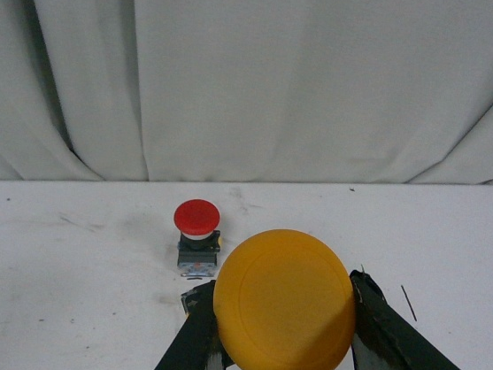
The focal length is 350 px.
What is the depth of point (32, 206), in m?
0.385
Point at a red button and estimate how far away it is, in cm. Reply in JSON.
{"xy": [196, 230], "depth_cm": 29.0}
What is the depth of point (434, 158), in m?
0.407
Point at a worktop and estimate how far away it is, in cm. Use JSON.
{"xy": [64, 282], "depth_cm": 32.7}
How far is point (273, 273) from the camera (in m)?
0.087
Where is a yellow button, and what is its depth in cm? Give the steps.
Position in the image: (286, 306)
Edges: (214, 308), (354, 308)
Span in pixels = 354 - 214 = 140 px
True span ~ 3.4 cm
Depth = focal length * true span / span in pixels = 350 * 3.4 / 140 = 8.5 cm
